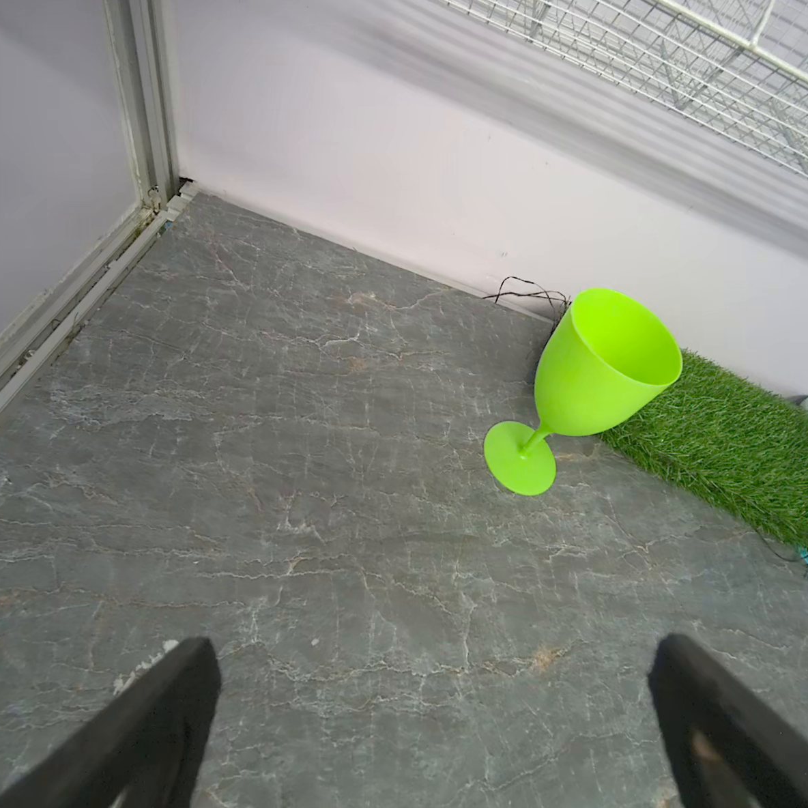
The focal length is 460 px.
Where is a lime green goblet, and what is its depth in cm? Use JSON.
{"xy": [602, 365], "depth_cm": 28.9}
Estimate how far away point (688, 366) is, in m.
0.53
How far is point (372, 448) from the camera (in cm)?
39.8
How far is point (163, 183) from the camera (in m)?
0.52
